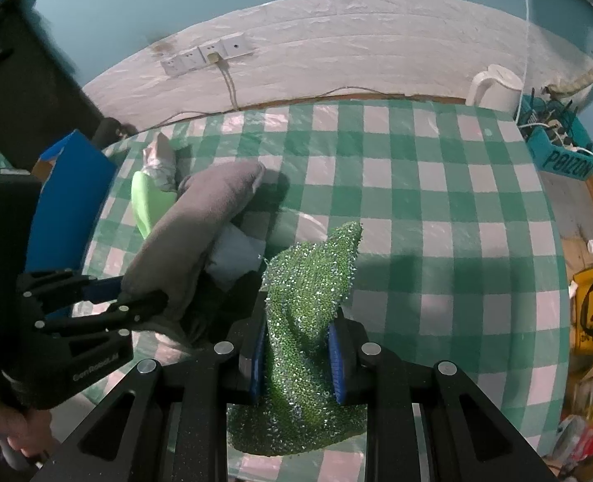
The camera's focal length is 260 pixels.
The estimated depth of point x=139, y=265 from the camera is 174 mm.
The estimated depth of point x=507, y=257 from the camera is 182 mm.
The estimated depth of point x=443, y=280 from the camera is 198 mm.
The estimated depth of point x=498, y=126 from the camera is 220 mm.
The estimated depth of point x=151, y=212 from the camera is 232 mm.
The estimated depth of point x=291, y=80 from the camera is 755 mm.
